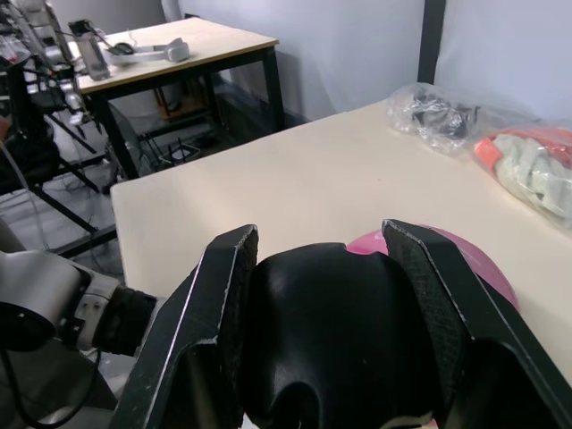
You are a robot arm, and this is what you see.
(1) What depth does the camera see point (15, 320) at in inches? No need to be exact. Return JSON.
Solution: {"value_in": 11}
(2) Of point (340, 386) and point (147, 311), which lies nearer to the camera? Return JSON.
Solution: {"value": "point (340, 386)"}
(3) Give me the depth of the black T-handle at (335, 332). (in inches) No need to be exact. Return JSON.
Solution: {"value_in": 3}
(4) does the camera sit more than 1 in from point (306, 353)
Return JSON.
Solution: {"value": true}
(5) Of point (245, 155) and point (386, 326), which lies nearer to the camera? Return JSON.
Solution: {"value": "point (386, 326)"}
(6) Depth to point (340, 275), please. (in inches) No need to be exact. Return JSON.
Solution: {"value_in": 3}
